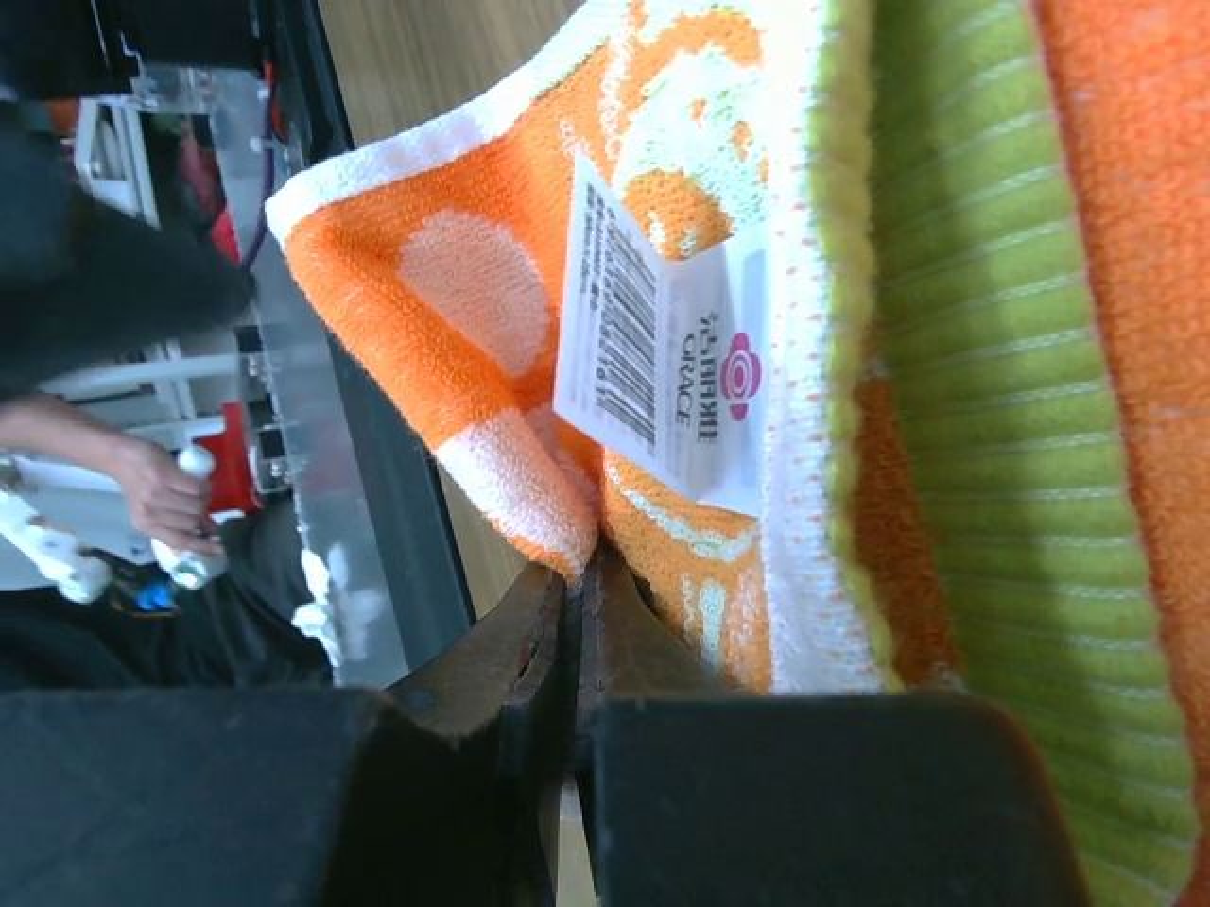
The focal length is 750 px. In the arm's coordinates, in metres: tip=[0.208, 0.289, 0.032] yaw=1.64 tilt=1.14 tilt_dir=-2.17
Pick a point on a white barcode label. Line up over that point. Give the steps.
White barcode label: pixel (662, 339)
Where the gripper would land: (589, 553)
Gap right in the picture ≈ 0.034 m
Gap up in the picture ≈ 0.047 m
Picture right, in the arm's axes = (cos(yaw), sin(yaw)) = (cos(1.64), sin(1.64)) = (-0.069, 0.998)
Picture up, in the arm's axes = (-sin(yaw), cos(yaw)) = (-0.998, -0.069)
Move = gap right * picture right + gap up * picture up = 0.034 * (-0.069, 0.998) + 0.047 * (-0.998, -0.069) = (-0.049, 0.031) m
Goal = tip + move = (0.208, 0.289) + (-0.049, 0.031) = (0.159, 0.320) m
Length of the move = sqrt((-0.049)^2 + 0.031^2) = 0.058 m
Lined up before the move (within 0.02 m)? 0.058 >= 0.02, so no
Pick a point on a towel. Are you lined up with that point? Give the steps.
Towel: pixel (942, 537)
Where the gripper would land: (589, 553)
Gap right in the picture ≈ 0.073 m
Gap up in the picture ≈ 0.027 m
Picture right, in the arm's axes = (cos(yaw), sin(yaw)) = (cos(1.64), sin(1.64)) = (-0.069, 0.998)
Picture up, in the arm's axes = (-sin(yaw), cos(yaw)) = (-0.998, -0.069)
Move = gap right * picture right + gap up * picture up = 0.073 * (-0.069, 0.998) + 0.027 * (-0.998, -0.069) = (-0.032, 0.071) m
Goal = tip + move = (0.208, 0.289) + (-0.032, 0.071) = (0.176, 0.360) m
Length of the move = sqrt((-0.032)^2 + 0.071^2) = 0.078 m
Lined up (within 0.02 m)? 0.078 >= 0.02, so no
